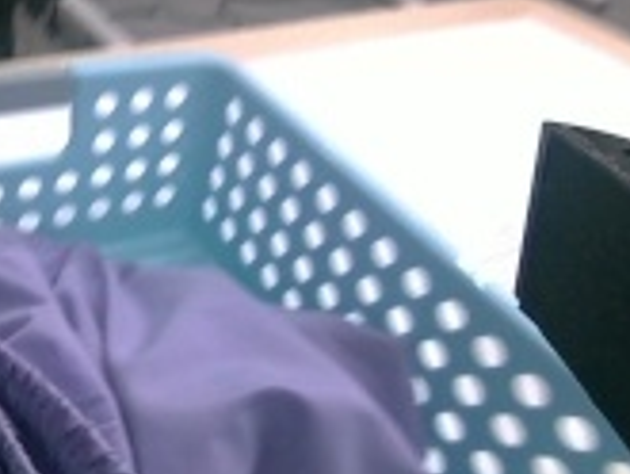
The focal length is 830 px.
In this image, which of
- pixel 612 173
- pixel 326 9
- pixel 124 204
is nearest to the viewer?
pixel 612 173

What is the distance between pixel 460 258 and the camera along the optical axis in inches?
10.00

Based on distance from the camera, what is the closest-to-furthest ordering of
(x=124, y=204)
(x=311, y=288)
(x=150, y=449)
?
(x=150, y=449) < (x=311, y=288) < (x=124, y=204)

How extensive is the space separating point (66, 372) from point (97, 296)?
0.05m

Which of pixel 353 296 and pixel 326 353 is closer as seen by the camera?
pixel 326 353

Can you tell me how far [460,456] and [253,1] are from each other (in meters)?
2.12

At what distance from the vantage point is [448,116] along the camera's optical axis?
0.52 metres

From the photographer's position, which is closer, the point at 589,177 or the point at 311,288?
the point at 589,177

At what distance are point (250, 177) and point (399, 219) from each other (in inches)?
3.05

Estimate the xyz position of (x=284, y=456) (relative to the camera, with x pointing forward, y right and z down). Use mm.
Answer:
(228, -9, 58)

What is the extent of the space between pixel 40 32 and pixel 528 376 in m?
1.69

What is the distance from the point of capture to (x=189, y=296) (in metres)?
0.27

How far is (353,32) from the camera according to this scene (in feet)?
1.95

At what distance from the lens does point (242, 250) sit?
0.33 metres

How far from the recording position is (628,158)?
0.327 feet

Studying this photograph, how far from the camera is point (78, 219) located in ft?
1.06

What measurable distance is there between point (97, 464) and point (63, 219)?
147mm

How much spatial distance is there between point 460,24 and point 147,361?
489 millimetres

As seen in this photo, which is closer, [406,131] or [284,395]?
[284,395]

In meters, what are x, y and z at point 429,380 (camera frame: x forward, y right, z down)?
(0.266, 0.033, 0.043)

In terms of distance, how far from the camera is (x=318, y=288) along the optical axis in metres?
0.30

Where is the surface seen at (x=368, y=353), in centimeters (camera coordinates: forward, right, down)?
(26.0, 1.5, 3.5)

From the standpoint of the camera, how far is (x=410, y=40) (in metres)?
0.60
